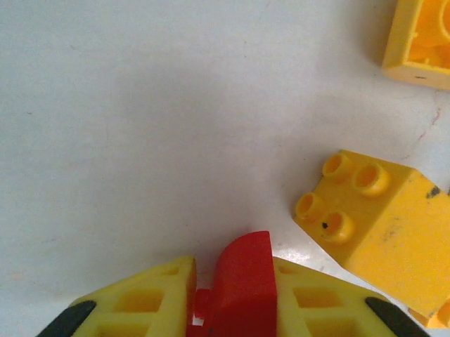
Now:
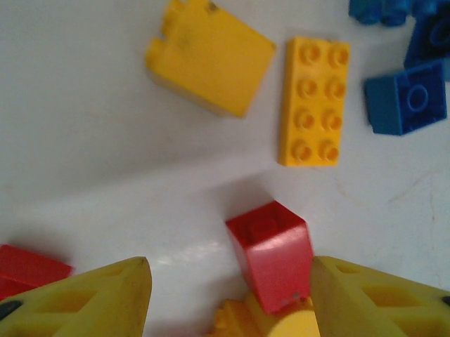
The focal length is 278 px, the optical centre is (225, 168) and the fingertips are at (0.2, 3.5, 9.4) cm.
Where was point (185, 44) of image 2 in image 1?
[389, 235]
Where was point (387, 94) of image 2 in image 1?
out of view
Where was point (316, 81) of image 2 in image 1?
out of view
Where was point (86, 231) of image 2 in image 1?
out of view
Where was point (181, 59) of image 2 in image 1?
[381, 253]
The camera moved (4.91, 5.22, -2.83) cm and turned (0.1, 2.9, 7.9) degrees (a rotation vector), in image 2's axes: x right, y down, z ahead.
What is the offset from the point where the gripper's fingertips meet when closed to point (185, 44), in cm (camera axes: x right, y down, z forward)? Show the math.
Same point in image 1: (389, 235)
Lens distortion: small
Without the rotation = (389, 235) rotated by (-0.1, -2.9, -7.9) degrees = (378, 212)
Parallax in x = 378 - 185 = 193 px
Pixels from centre = 378 - 225 = 153 px
Depth = (focal length * move right - pixels from centre * move ahead) / parallax = (278 * 4.91 - 153 * (-2.83)) / 193 = (1364.98 - (-432.99)) / 193 = 1797.97 / 193 = 9.3 cm
Right of the camera = (x - centre x) * depth / focal length = (185 - 225) * 9.3 / 278 = -1.3 cm
Down from the camera = (y - centre y) * depth / focal length = (44 - 168) * 9.3 / 278 = -4.1 cm
Offset = (right, down, depth) - fingertips = (-1.3, -4.1, 9.3) - (0.2, 3.5, 9.4) = (-1.5, -7.6, -0.1) cm
Would the fingertips close on that exact spot? no
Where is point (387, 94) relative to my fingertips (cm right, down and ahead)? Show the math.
Same point in image 1: out of view, so can't triangulate
Depth by eye ≈ 13.9 cm
Right of the camera = (x - centre x) * depth / focal length = (387 - 225) * 13.9 / 278 = 8.1 cm
Down from the camera = (y - centre y) * depth / focal length = (94 - 168) * 13.9 / 278 = -3.7 cm
Offset = (right, down, depth) - fingertips = (8.1, -3.7, 13.9) - (0.2, 3.5, 9.4) = (7.9, -7.2, 4.5) cm
Would the fingertips close on that exact spot? no
